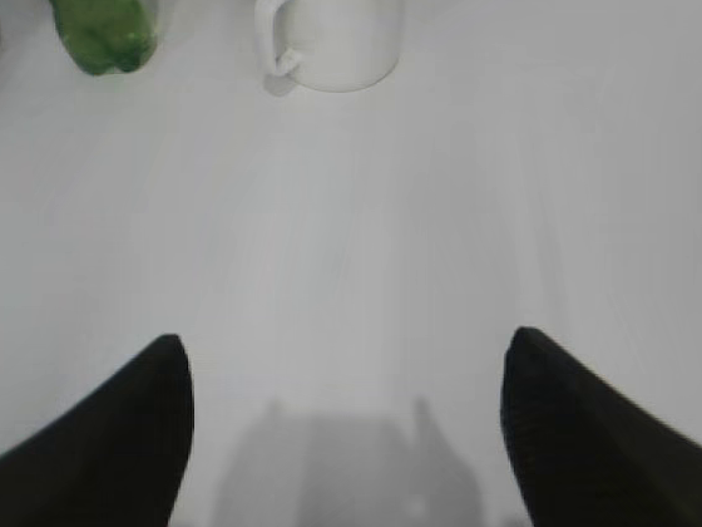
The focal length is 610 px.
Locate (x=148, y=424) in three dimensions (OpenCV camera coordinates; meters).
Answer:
(-0.032, 0.025, 0.098)

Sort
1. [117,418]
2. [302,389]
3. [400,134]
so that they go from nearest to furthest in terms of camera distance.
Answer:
1. [117,418]
2. [302,389]
3. [400,134]

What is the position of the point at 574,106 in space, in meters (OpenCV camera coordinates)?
(0.138, -0.097, 0.378)

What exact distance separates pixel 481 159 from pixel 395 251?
0.083 m

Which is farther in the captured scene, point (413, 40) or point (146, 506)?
point (413, 40)

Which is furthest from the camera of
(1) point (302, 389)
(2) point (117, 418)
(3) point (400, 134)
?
(3) point (400, 134)

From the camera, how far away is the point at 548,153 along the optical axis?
35.7 centimetres

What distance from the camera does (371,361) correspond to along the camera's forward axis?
0.944 ft

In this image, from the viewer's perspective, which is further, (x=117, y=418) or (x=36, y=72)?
(x=36, y=72)

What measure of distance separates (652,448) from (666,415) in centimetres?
22.0

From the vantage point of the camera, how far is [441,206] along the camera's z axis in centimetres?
33.8

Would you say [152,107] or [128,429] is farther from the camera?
[152,107]

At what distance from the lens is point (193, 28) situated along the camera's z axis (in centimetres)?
44.7

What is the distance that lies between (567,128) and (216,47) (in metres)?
0.244

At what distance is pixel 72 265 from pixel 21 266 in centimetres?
2.6

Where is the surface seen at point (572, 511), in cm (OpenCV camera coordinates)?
(3.2, 3.6, 9.1)

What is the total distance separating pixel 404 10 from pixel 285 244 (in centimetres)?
22.3

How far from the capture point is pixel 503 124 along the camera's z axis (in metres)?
0.371

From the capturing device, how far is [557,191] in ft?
1.118

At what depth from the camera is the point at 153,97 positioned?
1.313 ft

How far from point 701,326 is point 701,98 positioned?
0.539 feet

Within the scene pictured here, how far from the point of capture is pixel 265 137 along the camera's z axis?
373mm

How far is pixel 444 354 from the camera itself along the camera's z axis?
28.9 cm
